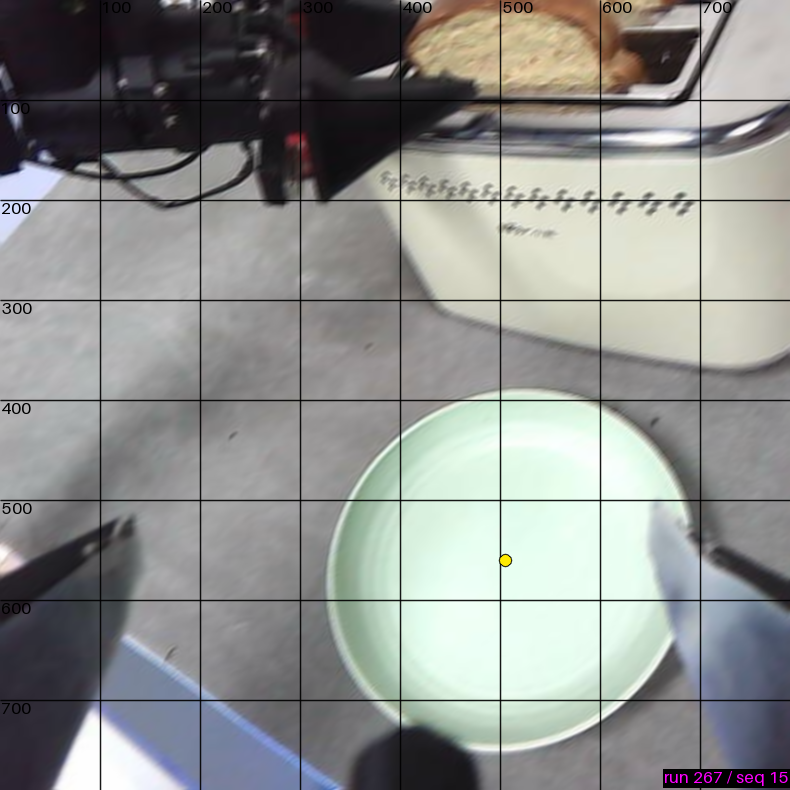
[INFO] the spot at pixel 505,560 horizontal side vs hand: right
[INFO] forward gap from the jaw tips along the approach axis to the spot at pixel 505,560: 0.24 m
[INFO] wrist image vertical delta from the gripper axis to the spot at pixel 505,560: down 0.17 m
